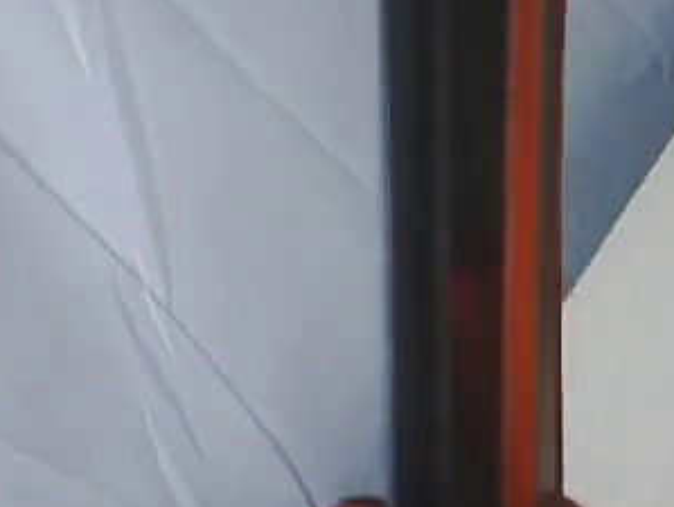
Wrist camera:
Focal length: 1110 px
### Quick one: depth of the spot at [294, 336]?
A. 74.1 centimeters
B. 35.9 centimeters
A

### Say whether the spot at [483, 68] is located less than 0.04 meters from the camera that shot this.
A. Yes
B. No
B

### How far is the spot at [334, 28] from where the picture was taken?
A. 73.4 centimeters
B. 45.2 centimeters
A

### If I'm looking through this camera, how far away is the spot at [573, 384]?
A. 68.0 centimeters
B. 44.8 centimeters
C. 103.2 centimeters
A

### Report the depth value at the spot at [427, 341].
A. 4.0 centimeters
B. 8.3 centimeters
B

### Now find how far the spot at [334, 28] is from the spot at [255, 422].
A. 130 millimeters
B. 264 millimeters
B

